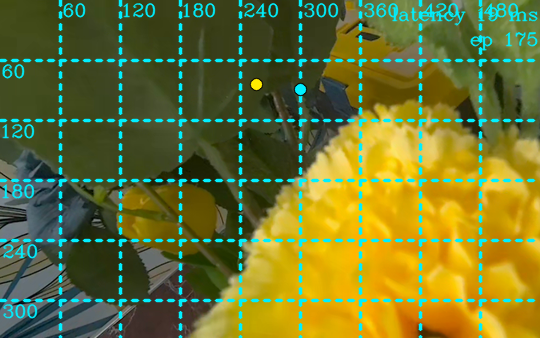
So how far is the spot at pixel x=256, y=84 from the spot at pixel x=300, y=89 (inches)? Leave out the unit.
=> 1.4
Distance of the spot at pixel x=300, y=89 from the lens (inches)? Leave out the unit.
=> 6.9
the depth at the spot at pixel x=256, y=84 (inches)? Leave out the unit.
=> 5.7
